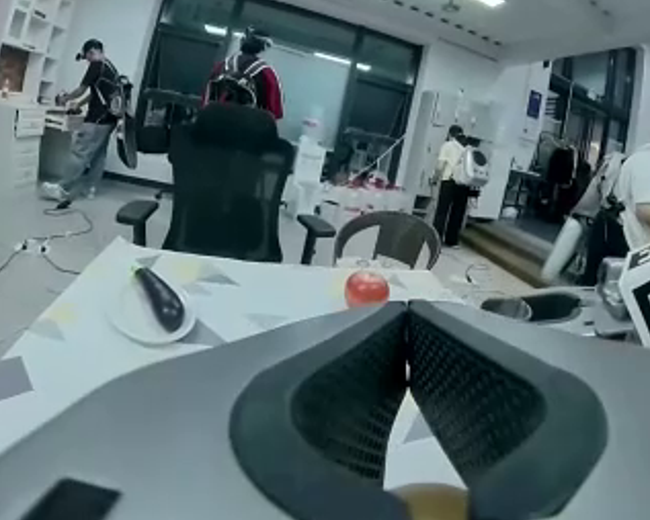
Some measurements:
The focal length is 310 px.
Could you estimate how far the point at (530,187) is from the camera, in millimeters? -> ~4436 mm
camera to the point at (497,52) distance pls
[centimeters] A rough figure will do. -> ~331 cm
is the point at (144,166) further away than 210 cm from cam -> Yes
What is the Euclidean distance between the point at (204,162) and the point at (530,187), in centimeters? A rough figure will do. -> ~515 cm
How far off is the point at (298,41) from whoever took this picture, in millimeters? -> ~3360 mm
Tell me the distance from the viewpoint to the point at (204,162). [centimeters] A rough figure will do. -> ~121 cm
